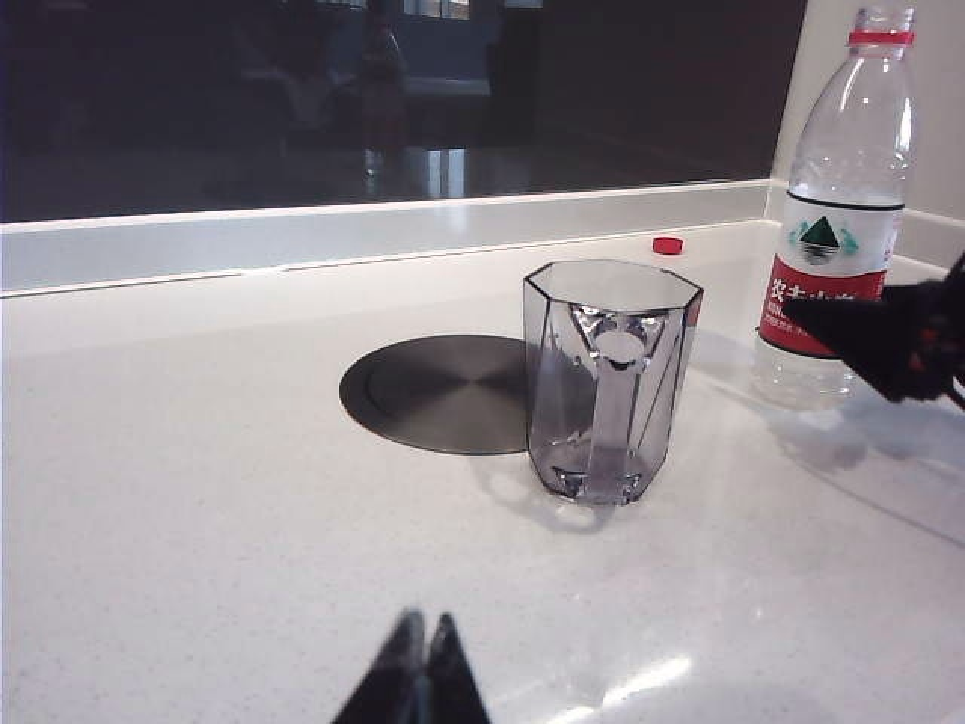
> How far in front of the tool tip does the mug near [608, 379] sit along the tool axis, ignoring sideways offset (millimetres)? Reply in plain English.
In the pointing direction, the distance still to close between the jaws and the mug near [608, 379] is 195 millimetres.
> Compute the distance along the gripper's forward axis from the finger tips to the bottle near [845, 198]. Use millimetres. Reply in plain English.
Only counting the approach direction, the bottle near [845, 198] is forward of the fingertip plane by 300 millimetres.
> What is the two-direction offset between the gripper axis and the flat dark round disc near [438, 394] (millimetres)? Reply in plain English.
In the gripper frame, pointing the fingers straight at the flat dark round disc near [438, 394] calls for a shift of 30 millimetres to the left and 147 millimetres down.
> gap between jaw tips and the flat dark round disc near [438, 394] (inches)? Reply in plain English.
The flat dark round disc near [438, 394] sits 13.3 inches from the gripper's fingertips.
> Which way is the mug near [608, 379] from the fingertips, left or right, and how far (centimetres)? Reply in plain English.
Lining my fingers up with the mug near [608, 379] takes a sideways move of 5.7 centimetres to the right.
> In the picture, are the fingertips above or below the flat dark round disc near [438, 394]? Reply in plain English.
In the picture, the fingertips are below the flat dark round disc near [438, 394].
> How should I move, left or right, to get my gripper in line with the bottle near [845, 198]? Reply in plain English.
In the photo, the bottle near [845, 198] is found to the right of the gripper.
